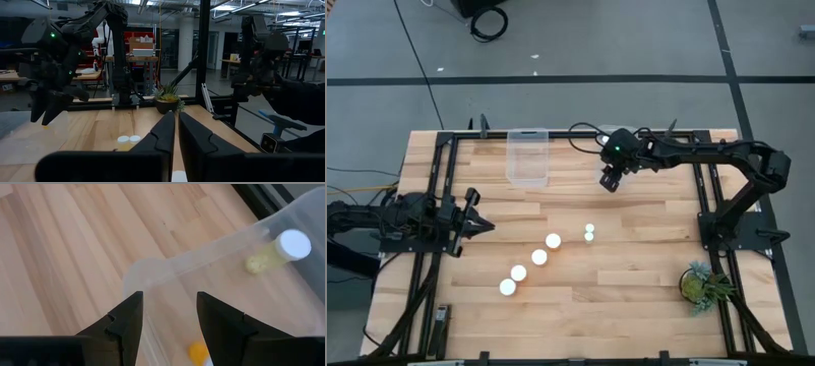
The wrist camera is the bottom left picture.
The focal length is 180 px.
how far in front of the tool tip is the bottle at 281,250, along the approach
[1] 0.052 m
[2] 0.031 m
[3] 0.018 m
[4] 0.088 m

1

